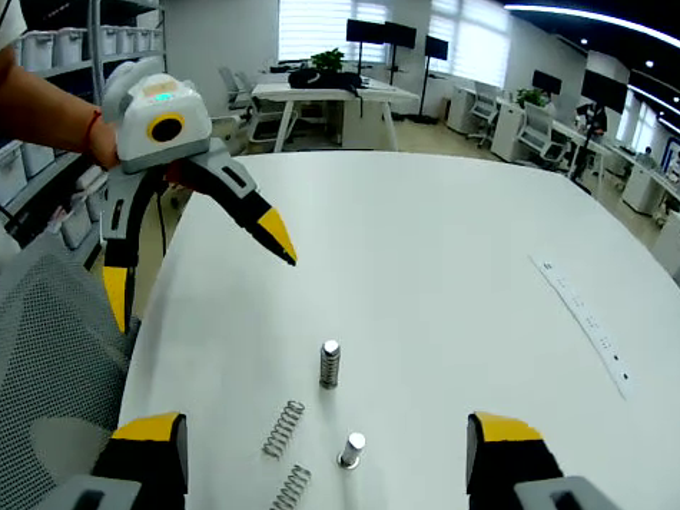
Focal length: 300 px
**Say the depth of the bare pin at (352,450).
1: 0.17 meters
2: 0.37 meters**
1

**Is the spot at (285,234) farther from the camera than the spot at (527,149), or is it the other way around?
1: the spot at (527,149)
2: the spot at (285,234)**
1

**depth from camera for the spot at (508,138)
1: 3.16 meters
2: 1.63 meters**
1

